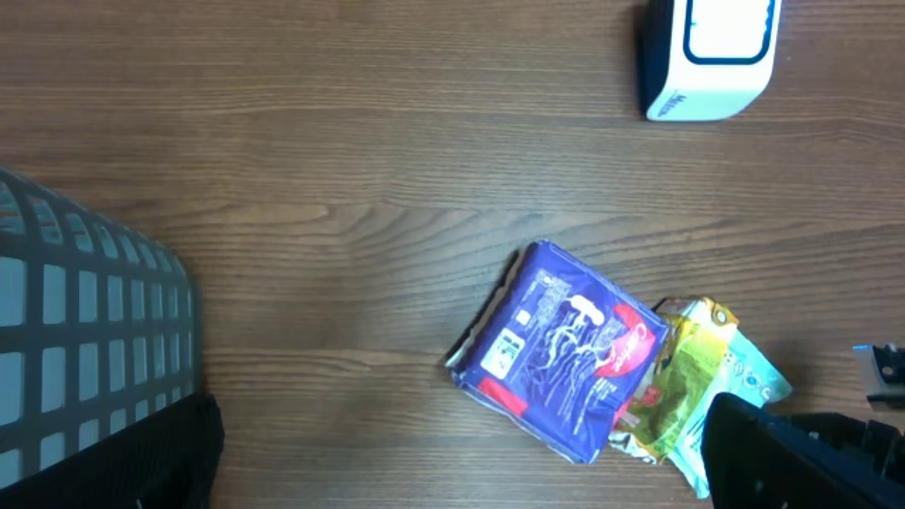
I need the distance between the fingertips and the grey basket at (99, 291). -> 228 millimetres.
Need the left-right offset of the purple packet at (552, 361) wrt the fingertips. -> 72 millimetres right.
Would the gripper still be short of the purple packet at (552, 361) after advancing 280 millimetres in the direction it points? Return a boolean. -> False
